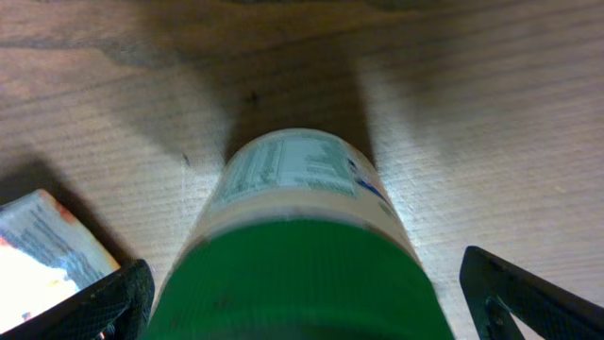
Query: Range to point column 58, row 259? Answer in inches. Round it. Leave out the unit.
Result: 5
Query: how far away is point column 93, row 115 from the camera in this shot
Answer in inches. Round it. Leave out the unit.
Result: 5
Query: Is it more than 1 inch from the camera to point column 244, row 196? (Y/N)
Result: Y
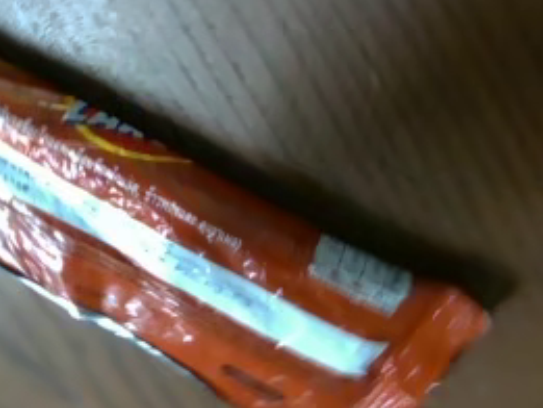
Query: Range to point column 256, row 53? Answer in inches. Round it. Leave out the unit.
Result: 5
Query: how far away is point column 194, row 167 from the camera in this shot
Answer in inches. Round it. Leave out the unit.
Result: 5
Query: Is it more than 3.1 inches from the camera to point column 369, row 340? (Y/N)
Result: Y
